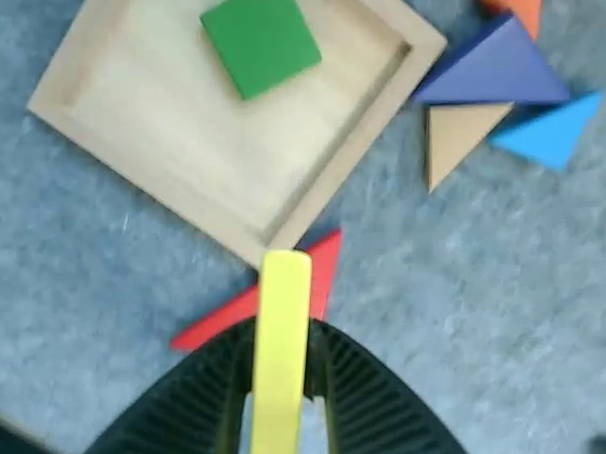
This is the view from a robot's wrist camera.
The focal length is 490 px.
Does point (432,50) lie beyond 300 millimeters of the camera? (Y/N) N.
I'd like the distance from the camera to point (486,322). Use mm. 229
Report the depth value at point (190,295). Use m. 0.227
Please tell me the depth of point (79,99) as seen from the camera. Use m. 0.204
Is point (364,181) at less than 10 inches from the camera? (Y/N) Y.
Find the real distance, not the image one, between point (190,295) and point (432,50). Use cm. 14.8
